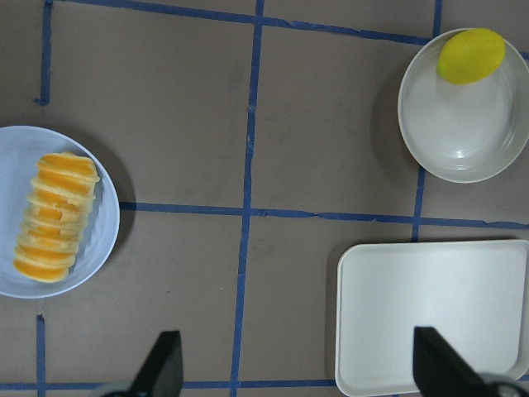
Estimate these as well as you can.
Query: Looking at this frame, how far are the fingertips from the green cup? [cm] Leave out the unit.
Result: no green cup in this image
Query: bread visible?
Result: yes
